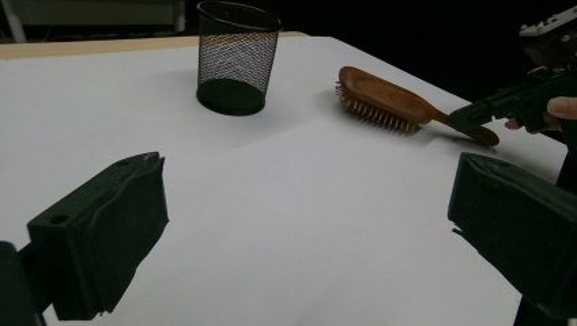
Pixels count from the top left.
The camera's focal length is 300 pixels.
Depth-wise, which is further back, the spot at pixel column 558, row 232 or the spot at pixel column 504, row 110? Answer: spot at pixel column 504, row 110
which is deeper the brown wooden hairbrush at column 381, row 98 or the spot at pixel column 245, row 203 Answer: brown wooden hairbrush at column 381, row 98
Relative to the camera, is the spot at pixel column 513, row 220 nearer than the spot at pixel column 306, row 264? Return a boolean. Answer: true
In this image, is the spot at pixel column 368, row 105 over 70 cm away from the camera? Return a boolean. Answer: false
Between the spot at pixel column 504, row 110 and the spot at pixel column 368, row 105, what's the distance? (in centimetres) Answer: 15.4
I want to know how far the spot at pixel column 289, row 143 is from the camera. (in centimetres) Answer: 31.8
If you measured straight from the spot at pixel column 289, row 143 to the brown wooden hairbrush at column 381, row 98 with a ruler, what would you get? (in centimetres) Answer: 13.7
